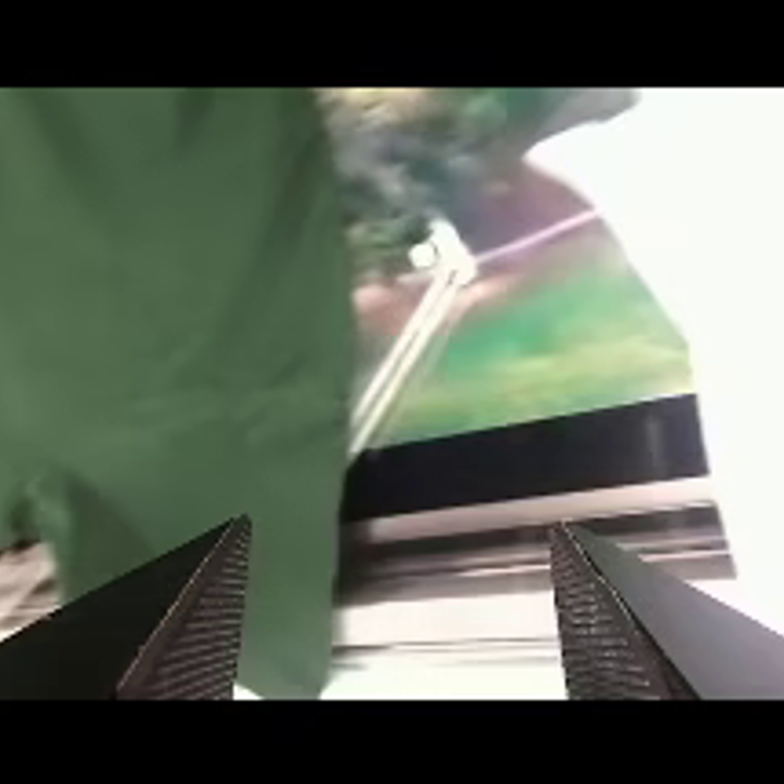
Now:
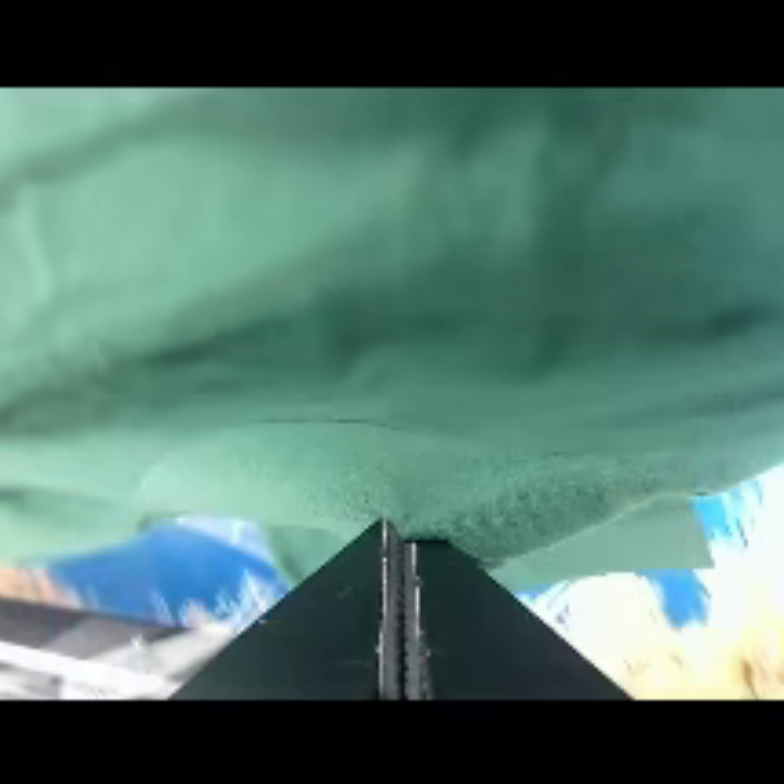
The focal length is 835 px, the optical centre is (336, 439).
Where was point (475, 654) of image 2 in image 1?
on the gripper
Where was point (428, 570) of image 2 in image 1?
on the gripper
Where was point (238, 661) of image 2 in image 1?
on the gripper
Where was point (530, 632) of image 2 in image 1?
on the gripper
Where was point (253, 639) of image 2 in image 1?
on the gripper
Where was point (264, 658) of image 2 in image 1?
on the gripper
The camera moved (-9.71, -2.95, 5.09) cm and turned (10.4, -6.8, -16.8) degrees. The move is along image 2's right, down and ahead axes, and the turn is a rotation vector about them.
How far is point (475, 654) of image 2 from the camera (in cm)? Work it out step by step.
In image 1: it moves with the camera, so can't triangulate
Depth by eye ≈ 11.5 cm
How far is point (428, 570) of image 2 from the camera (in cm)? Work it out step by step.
In image 1: it moves with the camera, so can't triangulate
Depth by eye ≈ 14.6 cm
